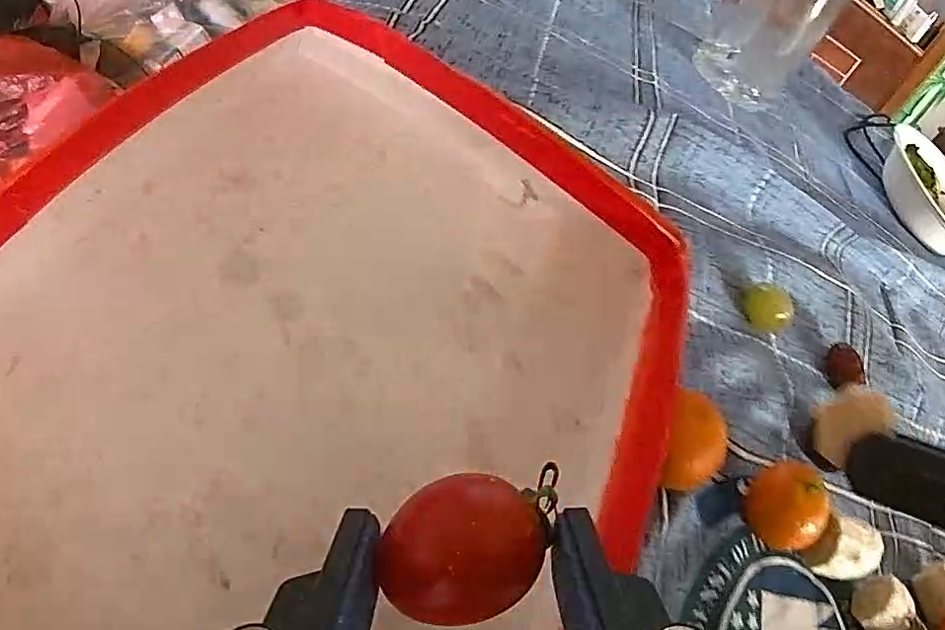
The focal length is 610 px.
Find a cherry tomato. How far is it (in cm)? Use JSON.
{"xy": [458, 552], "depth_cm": 10.6}
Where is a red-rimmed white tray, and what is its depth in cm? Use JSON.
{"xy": [310, 275], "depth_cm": 19.1}
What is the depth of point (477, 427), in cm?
19.0
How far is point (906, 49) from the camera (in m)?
0.852
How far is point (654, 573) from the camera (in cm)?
19.3
